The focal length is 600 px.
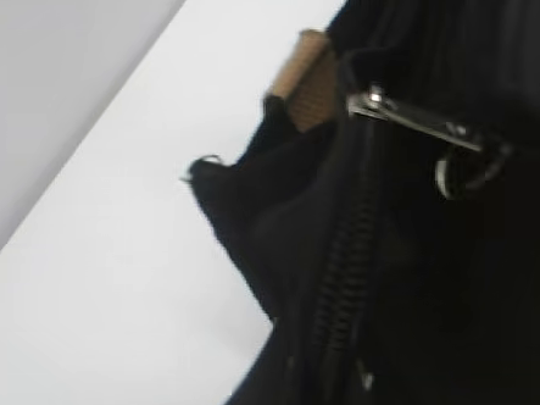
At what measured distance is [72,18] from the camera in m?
0.481

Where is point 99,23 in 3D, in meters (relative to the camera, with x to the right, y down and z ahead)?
(-0.137, -0.145, 0.498)

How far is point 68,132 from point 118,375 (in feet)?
0.758

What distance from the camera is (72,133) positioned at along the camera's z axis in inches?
19.66

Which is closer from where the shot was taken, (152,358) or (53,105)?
(152,358)

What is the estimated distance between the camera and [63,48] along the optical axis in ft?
1.579

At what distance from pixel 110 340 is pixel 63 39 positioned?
0.248 meters

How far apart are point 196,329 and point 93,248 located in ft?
0.387

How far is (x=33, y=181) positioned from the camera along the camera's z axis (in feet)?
1.590

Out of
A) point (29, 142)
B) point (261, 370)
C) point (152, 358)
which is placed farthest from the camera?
point (29, 142)

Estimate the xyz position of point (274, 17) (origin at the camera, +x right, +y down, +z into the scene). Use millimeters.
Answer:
(4, -145, 472)

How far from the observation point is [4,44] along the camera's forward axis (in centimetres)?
44.5

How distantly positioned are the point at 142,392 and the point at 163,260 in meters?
0.082

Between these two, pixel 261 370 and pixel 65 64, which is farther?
pixel 65 64

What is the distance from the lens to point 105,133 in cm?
48.4

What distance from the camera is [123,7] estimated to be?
51.1cm

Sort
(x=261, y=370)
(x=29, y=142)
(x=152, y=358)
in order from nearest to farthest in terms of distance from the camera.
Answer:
(x=261, y=370) < (x=152, y=358) < (x=29, y=142)

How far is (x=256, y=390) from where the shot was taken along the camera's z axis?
9.0 cm

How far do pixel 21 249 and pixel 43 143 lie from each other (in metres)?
0.086

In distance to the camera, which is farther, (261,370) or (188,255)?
(188,255)

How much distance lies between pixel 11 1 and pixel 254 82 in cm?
17.9

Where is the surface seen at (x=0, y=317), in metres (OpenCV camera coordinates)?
(-0.180, 0.077, 0.419)

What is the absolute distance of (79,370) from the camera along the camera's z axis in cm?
36.0
